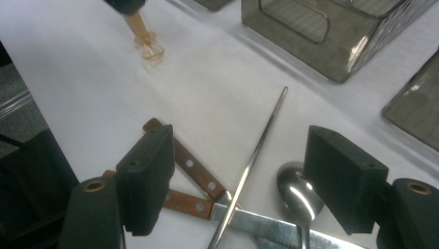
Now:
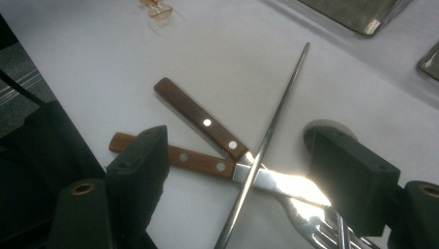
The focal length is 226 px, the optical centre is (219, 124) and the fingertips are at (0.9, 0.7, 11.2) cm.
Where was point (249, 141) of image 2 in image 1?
[227, 182]
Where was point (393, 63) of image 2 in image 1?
[362, 109]
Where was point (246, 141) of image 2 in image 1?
[225, 182]
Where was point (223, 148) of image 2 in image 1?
[202, 189]
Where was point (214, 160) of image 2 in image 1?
[194, 200]
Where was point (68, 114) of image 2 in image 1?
[61, 148]
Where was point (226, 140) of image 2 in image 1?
[206, 181]
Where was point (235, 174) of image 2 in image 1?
[212, 214]
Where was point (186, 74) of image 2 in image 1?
[174, 114]
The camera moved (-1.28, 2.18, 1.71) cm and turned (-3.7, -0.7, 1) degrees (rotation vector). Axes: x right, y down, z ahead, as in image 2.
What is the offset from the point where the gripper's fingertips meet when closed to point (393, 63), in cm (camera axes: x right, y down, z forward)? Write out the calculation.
In image 1: (362, 109)
Lens distortion: small
Corrected for the turn = (362, 109) rotated by (3.7, 0.7, -1) degrees = (366, 92)
Parallax in y = 92 - 63 = 29 px
Pixels from centre = 92 - 124 = -32 px
Depth = (focal length × move down - pixels from centre × move ahead) / parallax = (226 × 2.18 - (-32) × 1.71) / 29 = (492.68 - (-54.72)) / 29 = 547.4 / 29 = 18.9 cm
Right of the camera ≈ 14.8 cm
Down from the camera ≈ -5.1 cm
From the fingertips = (right, down, depth) - fingertips = (14.8, -5.1, 18.9) - (0.9, 0.7, 11.2) = (13.9, -5.8, 7.7) cm
Would closing now pinch that exact spot? no
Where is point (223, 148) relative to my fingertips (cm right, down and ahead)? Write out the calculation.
In image 1: (202, 189)
Lens distortion: small
Corrected for the turn = (202, 189) rotated by (3.7, 0.7, -1) degrees = (206, 174)
Parallax in y = 174 - 148 = 26 px
Pixels from centre = 174 - 124 = 50 px
Depth = (focal length × move down - pixels from centre × move ahead) / parallax = (226 × 2.18 - 50 × 1.71) / 26 = (492.68 - 85.5) / 26 = 407.18 / 26 = 15.7 cm
Right of the camera = (x - centre x) × depth / focal length = (223 - 219) × 15.7 / 226 = 0.3 cm
Down from the camera = (y - centre y) × depth / focal length = (148 - 124) × 15.7 / 226 = 1.7 cm
From the fingertips = (right, down, depth) - fingertips = (0.3, 1.7, 15.7) - (0.9, 0.7, 11.2) = (-0.6, 1.0, 4.5) cm
Would closing now pinch that exact spot? no
